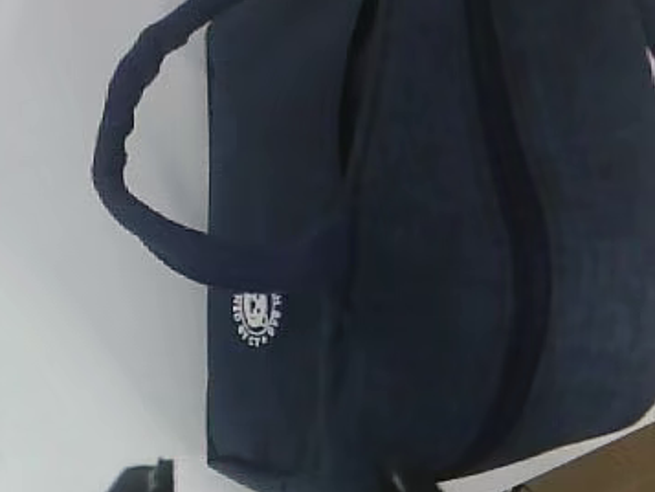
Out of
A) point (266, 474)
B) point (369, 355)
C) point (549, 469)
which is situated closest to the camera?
point (369, 355)

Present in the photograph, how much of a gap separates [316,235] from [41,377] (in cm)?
20.7

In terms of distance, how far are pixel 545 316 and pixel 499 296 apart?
1.5cm

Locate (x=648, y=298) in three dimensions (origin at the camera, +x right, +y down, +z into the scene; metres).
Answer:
(0.094, 0.016, 0.275)

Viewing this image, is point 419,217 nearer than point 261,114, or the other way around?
point 419,217

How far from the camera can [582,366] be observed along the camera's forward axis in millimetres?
269

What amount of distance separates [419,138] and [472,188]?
21 mm

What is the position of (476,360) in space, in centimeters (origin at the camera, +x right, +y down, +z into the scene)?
(4.2, 3.3, 25.8)

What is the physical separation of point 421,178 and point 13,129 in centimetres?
24.9

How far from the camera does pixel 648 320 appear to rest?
0.275 meters

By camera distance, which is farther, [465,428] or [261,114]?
[261,114]

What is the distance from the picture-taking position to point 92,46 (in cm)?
45.0

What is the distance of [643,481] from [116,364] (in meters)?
1.086

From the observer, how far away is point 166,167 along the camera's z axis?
445mm

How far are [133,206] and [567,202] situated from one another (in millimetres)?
137

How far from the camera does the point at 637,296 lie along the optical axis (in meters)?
0.273

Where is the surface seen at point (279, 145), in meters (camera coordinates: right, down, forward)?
(-0.020, -0.041, 0.375)

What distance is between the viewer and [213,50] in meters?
0.449

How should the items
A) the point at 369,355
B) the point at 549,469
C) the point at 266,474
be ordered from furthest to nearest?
the point at 549,469
the point at 266,474
the point at 369,355

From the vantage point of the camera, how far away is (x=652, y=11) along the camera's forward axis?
0.361 meters

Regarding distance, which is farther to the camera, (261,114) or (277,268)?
(261,114)

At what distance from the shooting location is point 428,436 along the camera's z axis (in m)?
0.266

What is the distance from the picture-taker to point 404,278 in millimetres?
257
